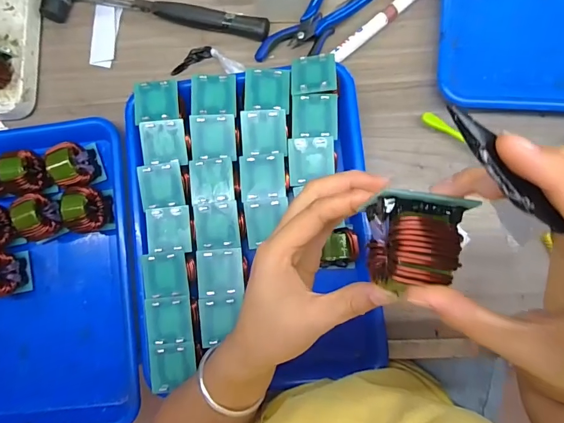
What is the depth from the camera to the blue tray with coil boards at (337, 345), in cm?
40.1
